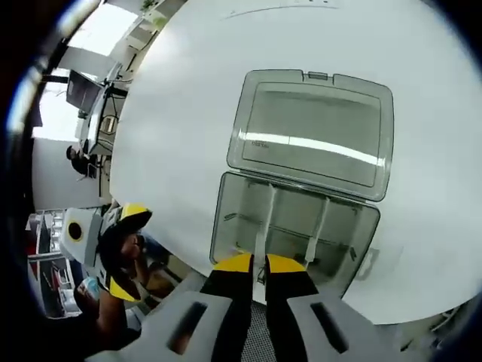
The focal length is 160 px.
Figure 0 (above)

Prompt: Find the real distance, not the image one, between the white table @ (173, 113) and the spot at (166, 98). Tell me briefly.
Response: Best guess: 6.4 cm.

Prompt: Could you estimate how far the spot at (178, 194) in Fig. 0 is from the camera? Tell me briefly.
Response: Somewhere near 26.2 cm.

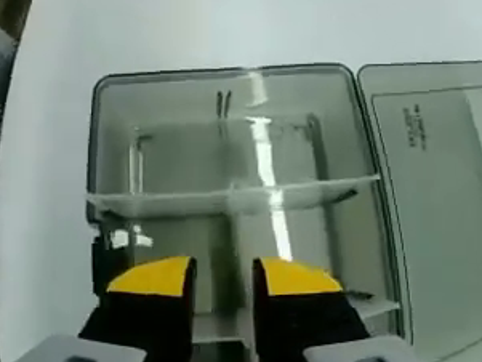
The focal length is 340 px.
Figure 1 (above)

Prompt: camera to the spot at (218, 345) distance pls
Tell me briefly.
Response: Maybe 15.4 cm.

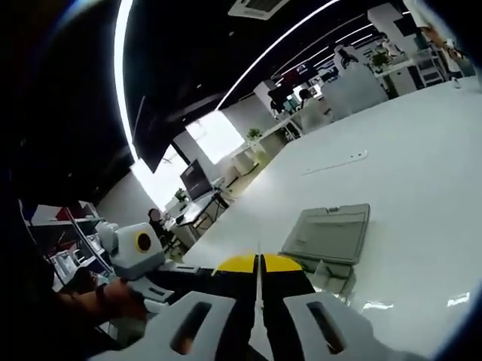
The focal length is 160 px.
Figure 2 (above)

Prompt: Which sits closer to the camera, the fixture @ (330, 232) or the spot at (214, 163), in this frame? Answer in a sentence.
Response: It looks like the fixture @ (330, 232) is nearer.

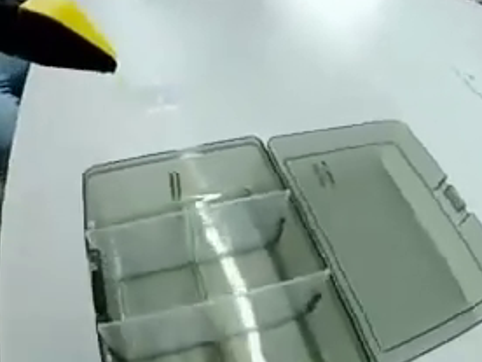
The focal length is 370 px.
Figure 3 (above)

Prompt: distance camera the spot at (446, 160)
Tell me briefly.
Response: Estimated at 32.4 cm.

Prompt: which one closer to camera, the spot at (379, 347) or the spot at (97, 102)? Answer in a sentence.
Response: The spot at (379, 347) is closer to the camera.

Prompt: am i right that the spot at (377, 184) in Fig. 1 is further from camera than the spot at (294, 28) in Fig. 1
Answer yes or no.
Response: No.

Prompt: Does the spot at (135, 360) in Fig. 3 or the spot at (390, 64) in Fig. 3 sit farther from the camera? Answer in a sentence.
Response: The spot at (390, 64) in Fig. 3 is the farther one.

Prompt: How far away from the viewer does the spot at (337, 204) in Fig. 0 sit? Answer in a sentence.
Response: The depth is 16.3 cm.

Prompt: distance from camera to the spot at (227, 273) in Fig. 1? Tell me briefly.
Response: Roughly 16.4 cm from the viewpoint.

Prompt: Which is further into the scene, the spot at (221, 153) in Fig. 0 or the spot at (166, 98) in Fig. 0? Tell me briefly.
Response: The spot at (166, 98) in Fig. 0, by depth.

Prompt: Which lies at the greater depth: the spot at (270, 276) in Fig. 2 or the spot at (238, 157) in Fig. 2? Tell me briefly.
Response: The spot at (238, 157) in Fig. 2.

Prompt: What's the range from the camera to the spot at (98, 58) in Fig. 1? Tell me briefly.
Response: Looks like 18.5 cm.

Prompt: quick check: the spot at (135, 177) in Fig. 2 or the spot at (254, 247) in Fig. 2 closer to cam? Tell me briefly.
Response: The spot at (254, 247) in Fig. 2, I think.

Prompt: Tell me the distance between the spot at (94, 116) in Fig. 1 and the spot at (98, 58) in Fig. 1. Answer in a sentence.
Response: They're about 7.8 cm apart.

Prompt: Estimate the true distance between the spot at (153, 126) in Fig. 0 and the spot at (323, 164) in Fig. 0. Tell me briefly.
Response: Close to 36.3 cm.

